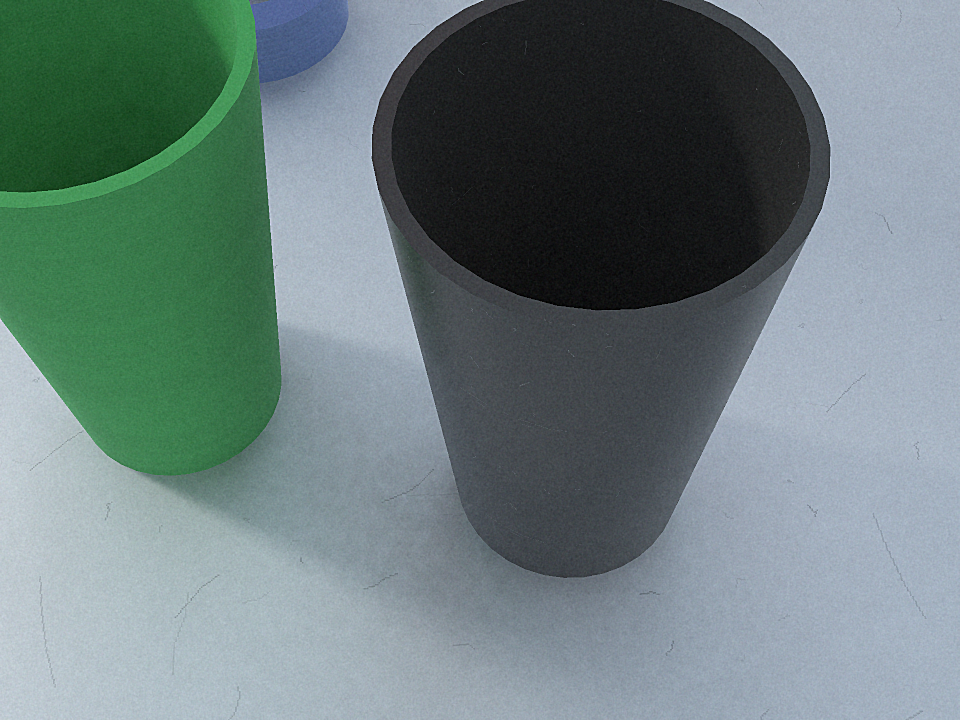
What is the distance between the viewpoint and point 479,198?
0.254 metres

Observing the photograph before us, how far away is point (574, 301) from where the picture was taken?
289 millimetres

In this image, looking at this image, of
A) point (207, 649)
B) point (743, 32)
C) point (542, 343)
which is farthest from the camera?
point (207, 649)

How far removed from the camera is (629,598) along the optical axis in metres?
0.288

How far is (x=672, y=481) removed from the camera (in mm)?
257

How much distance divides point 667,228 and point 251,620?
0.118 metres

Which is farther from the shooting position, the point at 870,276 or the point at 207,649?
the point at 870,276

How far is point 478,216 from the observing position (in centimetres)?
25.8

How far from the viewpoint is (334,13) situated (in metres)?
0.366

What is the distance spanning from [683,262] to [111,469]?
0.135 m

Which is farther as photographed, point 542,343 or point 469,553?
point 469,553

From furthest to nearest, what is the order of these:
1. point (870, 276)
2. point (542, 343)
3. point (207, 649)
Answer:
point (870, 276)
point (207, 649)
point (542, 343)

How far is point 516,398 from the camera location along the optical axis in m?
0.217

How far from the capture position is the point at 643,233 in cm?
26.7

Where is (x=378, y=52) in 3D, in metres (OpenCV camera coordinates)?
(-0.028, -0.084, 0.373)

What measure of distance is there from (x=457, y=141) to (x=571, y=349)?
0.190ft

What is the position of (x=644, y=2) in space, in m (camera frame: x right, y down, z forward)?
(0.027, -0.059, 0.226)

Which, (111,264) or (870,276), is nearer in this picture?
(111,264)

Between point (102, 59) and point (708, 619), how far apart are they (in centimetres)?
16.6

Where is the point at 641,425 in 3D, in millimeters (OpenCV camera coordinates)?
(26, 11, 223)

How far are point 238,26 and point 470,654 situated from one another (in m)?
0.134

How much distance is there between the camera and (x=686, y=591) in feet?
0.948

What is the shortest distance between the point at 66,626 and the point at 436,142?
0.436 ft
